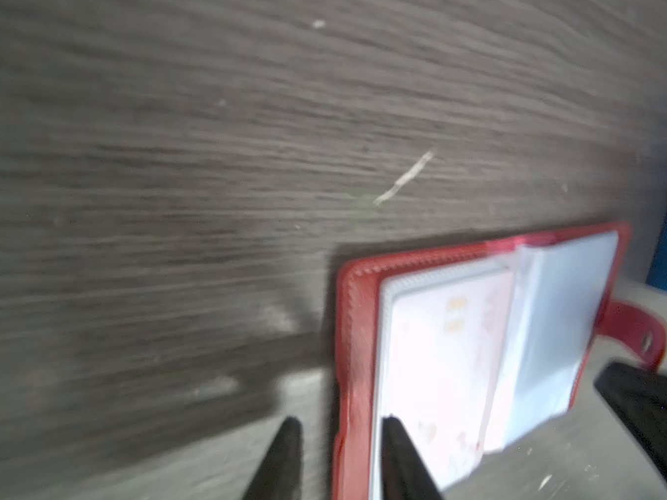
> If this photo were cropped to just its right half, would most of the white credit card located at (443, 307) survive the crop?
Yes.
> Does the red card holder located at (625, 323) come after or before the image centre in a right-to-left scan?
Before.
